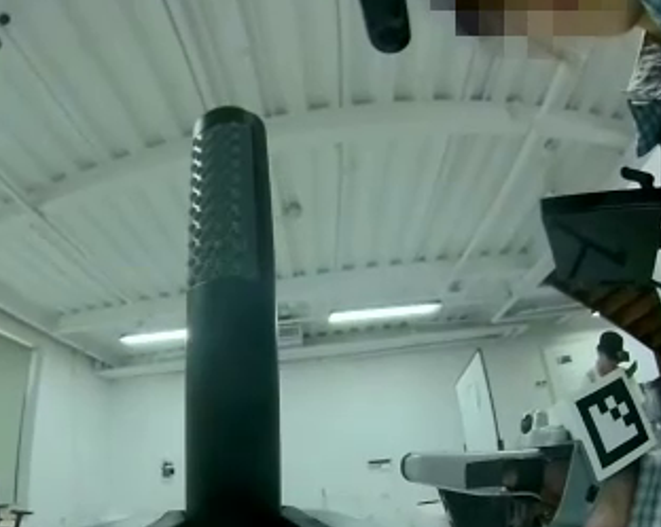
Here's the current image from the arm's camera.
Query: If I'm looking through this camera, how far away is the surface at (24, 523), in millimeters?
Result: Approx. 1624 mm
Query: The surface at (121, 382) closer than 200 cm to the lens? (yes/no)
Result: No
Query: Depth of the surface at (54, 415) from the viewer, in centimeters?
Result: Approx. 269.1 cm
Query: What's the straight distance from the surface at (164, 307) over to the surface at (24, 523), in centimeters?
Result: Approx. 311.3 cm
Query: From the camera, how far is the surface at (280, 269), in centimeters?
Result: Approx. 322.4 cm
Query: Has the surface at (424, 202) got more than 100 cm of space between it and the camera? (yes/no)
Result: Yes
